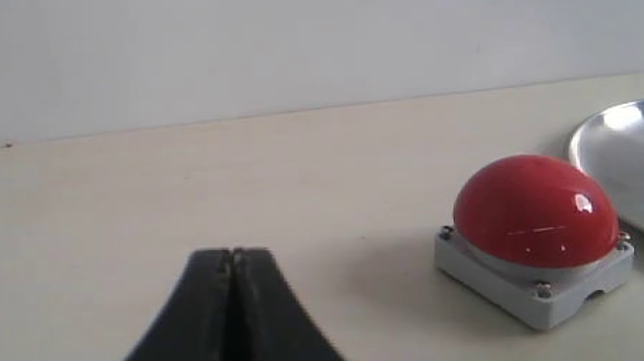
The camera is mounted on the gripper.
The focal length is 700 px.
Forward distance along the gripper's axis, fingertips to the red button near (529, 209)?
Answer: 256 millimeters
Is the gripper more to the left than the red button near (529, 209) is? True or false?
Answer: true
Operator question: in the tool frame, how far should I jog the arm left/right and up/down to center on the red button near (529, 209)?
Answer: right 170 millimeters; down 120 millimeters
